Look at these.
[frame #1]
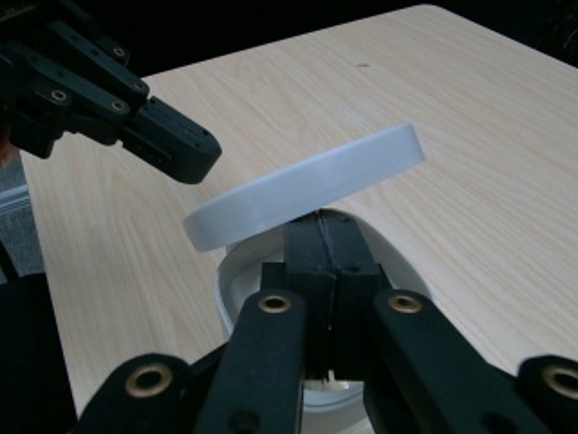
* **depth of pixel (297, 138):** 37.4cm
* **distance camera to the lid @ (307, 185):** 9.2cm
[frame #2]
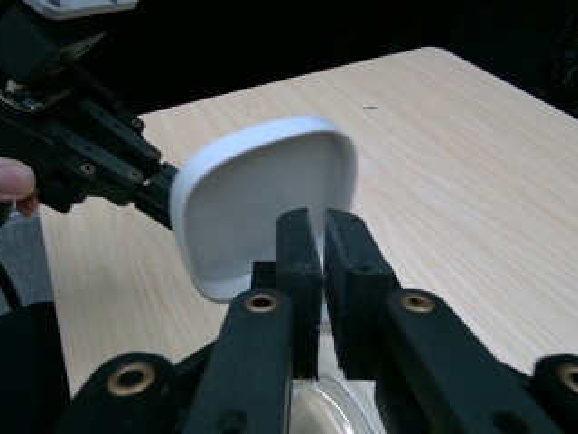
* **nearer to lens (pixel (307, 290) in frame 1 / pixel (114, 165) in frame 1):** pixel (307, 290) in frame 1
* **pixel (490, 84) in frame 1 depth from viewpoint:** 44.7cm
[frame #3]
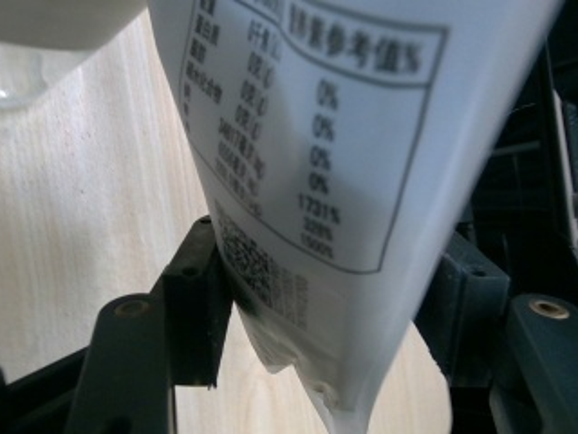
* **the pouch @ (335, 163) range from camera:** 4.8cm
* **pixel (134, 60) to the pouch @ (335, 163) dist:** 19.6cm
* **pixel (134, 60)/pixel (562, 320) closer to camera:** pixel (562, 320)
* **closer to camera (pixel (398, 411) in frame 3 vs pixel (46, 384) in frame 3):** pixel (46, 384) in frame 3
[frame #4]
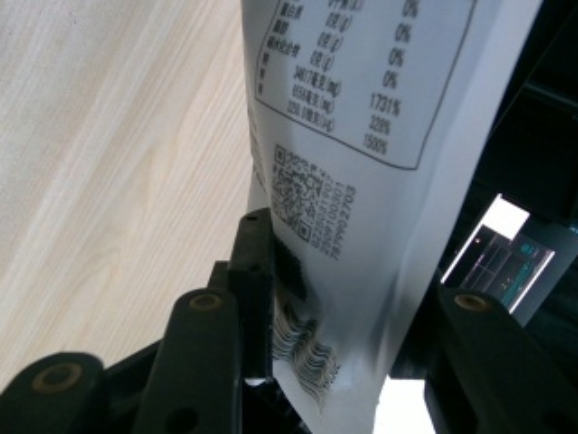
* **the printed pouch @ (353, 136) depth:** 6.9cm
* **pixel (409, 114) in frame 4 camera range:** 6.2cm
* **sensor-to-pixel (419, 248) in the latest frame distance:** 6.9cm
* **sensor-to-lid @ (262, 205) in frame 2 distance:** 15.0cm
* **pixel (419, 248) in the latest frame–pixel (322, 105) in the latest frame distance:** 3.1cm
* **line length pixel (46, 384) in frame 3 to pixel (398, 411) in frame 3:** 40.2cm
